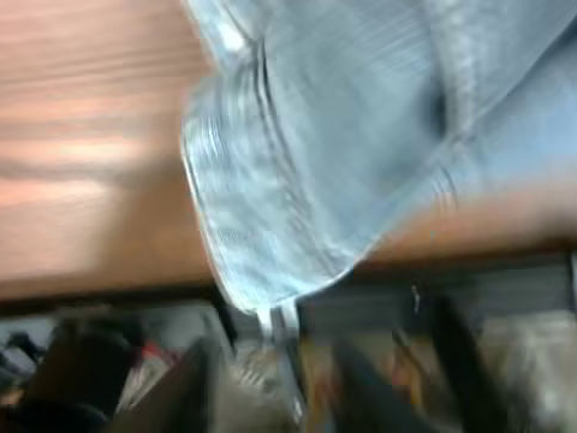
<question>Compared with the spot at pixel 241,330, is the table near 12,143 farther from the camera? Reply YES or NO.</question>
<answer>NO</answer>
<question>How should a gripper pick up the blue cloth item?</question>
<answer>Pinch a fold and lift gently.</answer>
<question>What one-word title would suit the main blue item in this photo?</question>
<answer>Denim</answer>
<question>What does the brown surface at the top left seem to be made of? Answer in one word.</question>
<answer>Wood</answer>
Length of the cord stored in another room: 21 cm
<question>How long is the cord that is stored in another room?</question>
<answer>The cord is 21 cm long.</answer>
